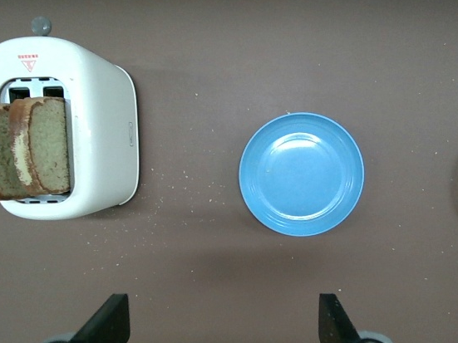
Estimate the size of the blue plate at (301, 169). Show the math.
True size ≈ 19.8 cm
Edge pixels: (239, 174), (363, 174)
Apparent size = 363 - 239 = 124 px
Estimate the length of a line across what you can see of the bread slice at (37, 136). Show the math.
True size ≈ 9.7 cm
Edge pixels: (35, 98), (42, 193)
Apparent size = sqrt((42 - 35)^2 + (193 - 98)^2) = 95 px
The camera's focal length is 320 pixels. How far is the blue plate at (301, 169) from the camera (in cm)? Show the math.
Distance = focal length * true size / apparent size = 320 * 19.8 / 124 = 51.1 cm
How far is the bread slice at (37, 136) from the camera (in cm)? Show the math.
Distance = focal length * true size / apparent size = 320 * 9.7 / 95 = 32.7 cm
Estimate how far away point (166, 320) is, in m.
0.567
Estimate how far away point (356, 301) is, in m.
0.555
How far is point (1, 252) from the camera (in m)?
0.563
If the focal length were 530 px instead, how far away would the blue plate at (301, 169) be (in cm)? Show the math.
Distance = focal length * true size / apparent size = 530 * 19.8 / 124 = 84.6 cm
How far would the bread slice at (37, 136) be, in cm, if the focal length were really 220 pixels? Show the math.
Distance = focal length * true size / apparent size = 220 * 9.7 / 95 = 22.5 cm
